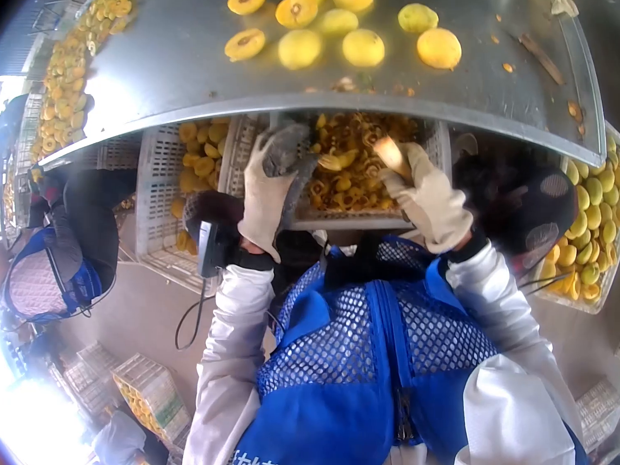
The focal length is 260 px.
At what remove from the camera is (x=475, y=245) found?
25.1 centimetres

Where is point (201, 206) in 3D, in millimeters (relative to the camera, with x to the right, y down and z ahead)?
(-200, -47, 438)

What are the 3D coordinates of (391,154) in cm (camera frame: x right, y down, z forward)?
(9.0, -8.8, 26.7)

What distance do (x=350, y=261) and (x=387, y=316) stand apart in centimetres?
14.1

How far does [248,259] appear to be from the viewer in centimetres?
29.6

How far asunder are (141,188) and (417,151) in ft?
2.513

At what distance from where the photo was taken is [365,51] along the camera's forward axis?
0.296m

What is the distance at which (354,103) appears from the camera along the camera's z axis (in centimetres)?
28.7

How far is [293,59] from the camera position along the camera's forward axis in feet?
1.084

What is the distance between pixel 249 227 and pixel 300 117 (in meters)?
0.549

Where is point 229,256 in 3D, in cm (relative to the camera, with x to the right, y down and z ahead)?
(-9.4, 2.7, 28.6)

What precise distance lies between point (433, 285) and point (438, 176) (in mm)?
122

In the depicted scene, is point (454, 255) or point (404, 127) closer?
point (454, 255)

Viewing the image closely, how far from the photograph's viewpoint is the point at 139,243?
0.694 m

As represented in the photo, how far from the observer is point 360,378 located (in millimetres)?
176

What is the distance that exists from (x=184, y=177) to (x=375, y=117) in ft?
2.136

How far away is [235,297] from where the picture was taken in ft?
0.963

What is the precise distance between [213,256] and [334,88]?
0.286m

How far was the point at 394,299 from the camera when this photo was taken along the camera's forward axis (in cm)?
21.5
